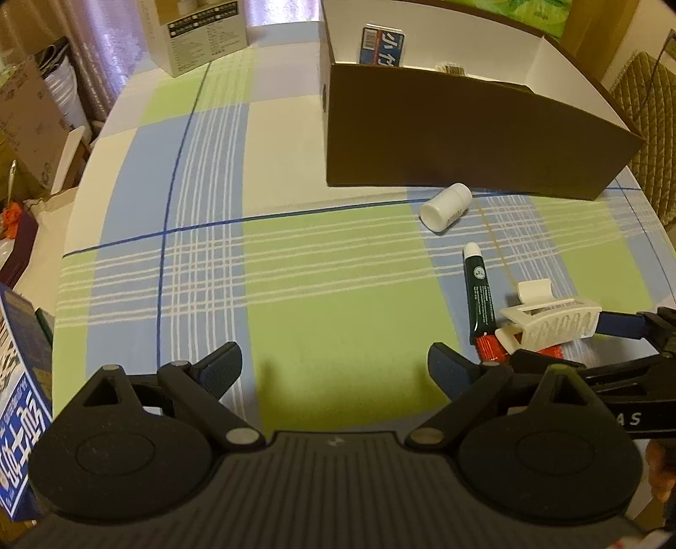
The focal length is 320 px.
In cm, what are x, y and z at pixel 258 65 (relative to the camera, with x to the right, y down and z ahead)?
(-10.9, -29.0, 37.0)

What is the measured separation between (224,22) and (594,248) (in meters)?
0.569

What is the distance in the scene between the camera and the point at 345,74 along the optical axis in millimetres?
171

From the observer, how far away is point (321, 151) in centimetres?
29.3

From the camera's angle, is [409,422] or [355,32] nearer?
[409,422]

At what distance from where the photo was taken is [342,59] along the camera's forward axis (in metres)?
0.372

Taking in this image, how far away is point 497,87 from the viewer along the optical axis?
173 mm

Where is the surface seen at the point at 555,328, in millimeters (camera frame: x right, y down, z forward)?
(151, 40, 175)

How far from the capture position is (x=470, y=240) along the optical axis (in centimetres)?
25.8

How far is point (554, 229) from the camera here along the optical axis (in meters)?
0.271

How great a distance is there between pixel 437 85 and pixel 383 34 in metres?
0.179

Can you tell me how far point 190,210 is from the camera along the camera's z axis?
0.842 feet

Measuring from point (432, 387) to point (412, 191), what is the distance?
171 millimetres

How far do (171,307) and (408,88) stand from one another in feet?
0.763

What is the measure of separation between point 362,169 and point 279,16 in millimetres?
1298

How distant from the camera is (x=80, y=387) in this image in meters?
0.179

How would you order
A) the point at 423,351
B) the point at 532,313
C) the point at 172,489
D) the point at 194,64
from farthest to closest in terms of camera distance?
the point at 194,64
the point at 423,351
the point at 532,313
the point at 172,489

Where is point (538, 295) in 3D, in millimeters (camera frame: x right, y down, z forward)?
(153, 19, 202)

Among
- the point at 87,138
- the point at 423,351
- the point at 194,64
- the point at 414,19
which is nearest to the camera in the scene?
the point at 423,351

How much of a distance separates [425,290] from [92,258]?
0.975ft

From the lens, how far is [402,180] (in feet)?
0.884

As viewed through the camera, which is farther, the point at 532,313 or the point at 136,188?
the point at 136,188

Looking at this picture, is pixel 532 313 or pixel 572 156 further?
pixel 572 156
